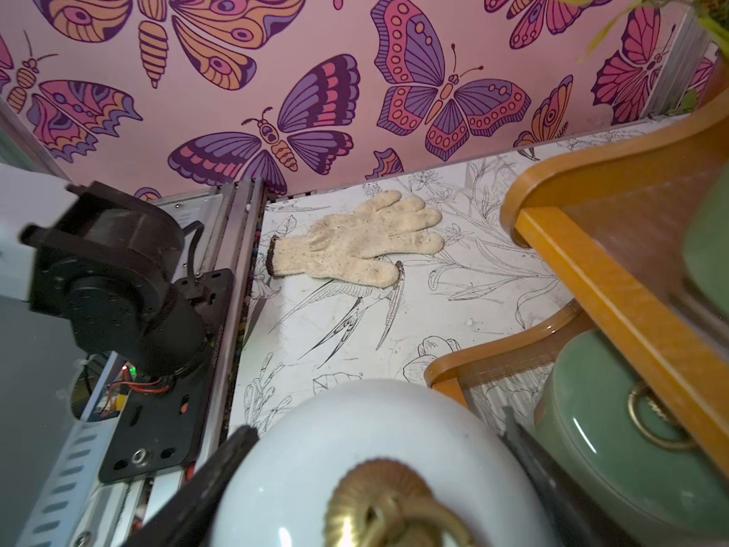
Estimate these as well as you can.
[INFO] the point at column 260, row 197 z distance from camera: 0.516 meters
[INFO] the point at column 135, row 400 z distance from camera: 0.277 meters
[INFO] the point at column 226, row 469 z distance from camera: 0.081 meters
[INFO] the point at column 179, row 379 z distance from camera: 0.284 meters
